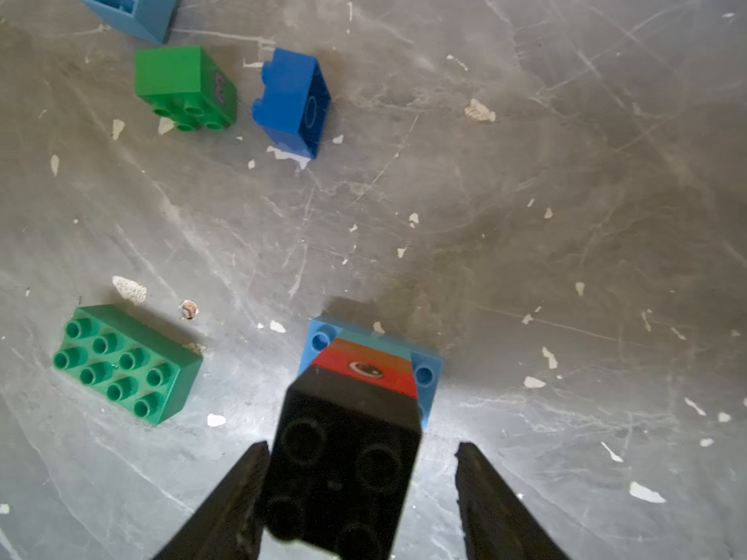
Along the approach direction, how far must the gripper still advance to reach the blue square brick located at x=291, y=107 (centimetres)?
9.3 centimetres.
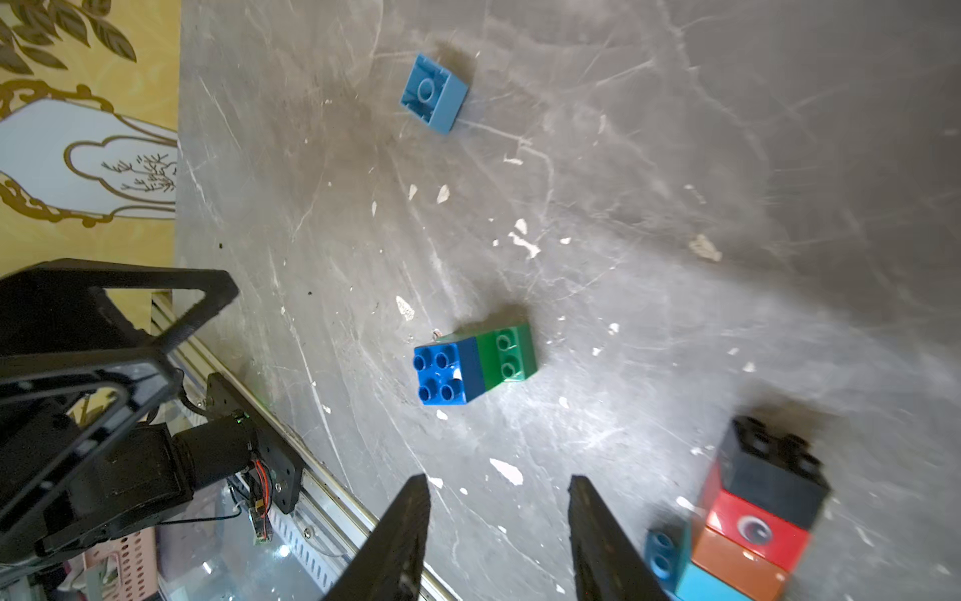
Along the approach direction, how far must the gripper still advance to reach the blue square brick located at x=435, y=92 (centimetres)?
19.0 centimetres.
